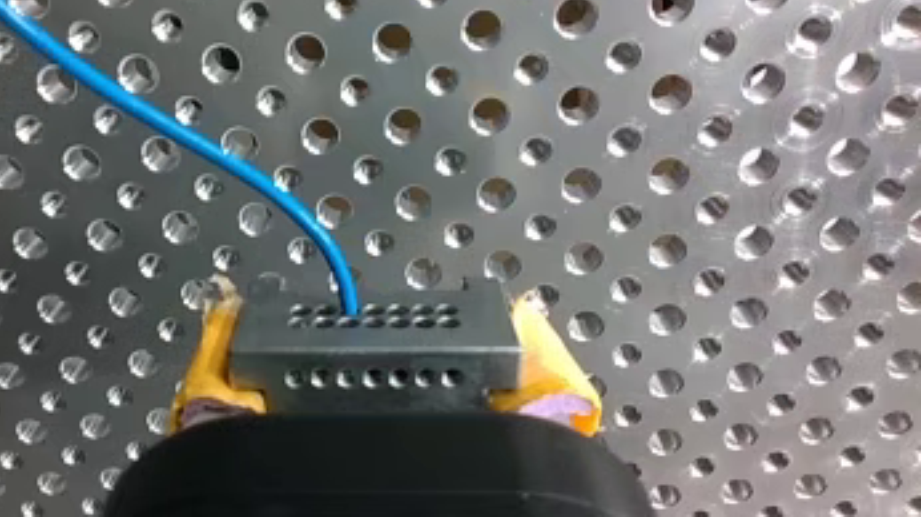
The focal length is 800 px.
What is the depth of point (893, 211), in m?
0.192
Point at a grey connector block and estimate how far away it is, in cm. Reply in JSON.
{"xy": [413, 358], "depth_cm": 11.0}
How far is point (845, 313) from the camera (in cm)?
20.4
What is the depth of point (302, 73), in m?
0.186
